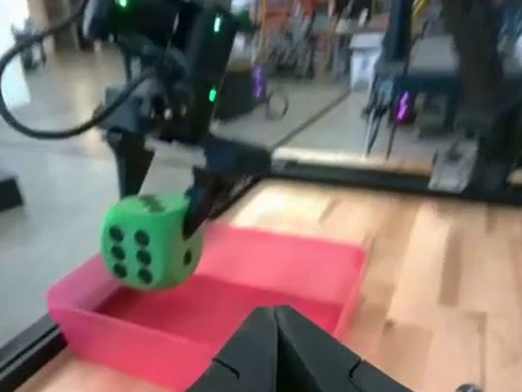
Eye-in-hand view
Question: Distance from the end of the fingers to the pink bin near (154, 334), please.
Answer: My estimate: 244 mm.

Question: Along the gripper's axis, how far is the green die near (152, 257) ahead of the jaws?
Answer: About 276 mm.

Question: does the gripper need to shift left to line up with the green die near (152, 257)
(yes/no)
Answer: Yes.

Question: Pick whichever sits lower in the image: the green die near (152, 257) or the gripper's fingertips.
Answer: In the image, the gripper's fingertips appear lower than the green die near (152, 257).

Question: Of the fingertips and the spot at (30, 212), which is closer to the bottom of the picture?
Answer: The fingertips are nearer the bottom of the picture than the spot at (30, 212).

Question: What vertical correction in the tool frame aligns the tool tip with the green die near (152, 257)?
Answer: It's 91 mm down in the gripper's frame.

